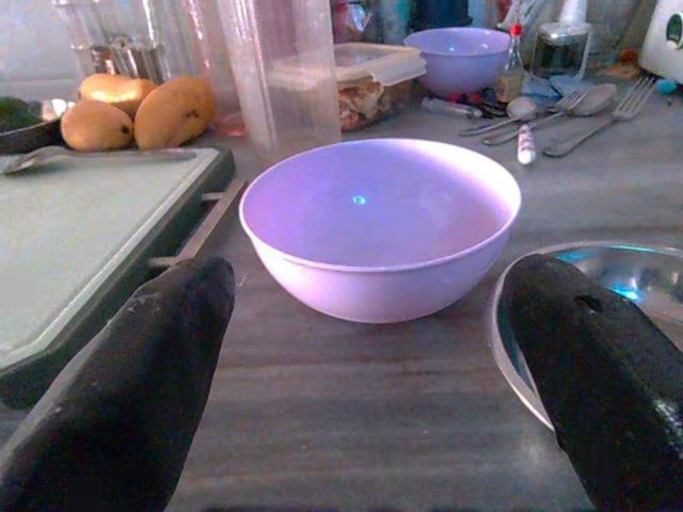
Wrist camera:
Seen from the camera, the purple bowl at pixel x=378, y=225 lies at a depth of 28 cm.
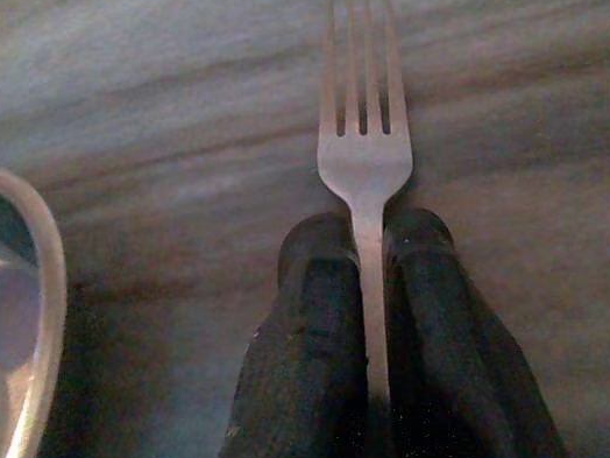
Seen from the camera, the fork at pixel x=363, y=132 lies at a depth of 12 cm.
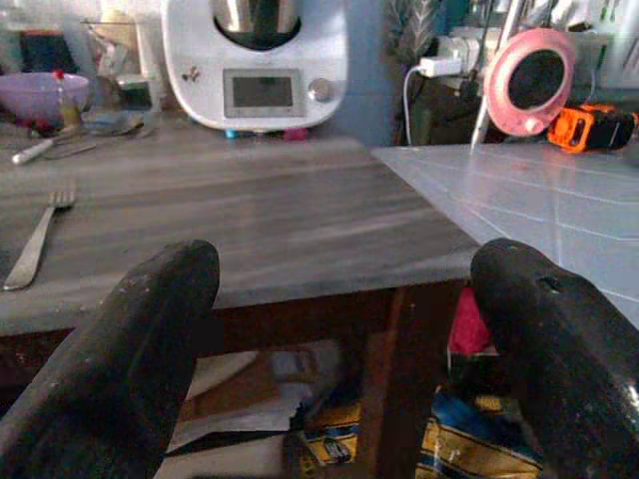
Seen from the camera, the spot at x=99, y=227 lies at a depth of 36 cm.
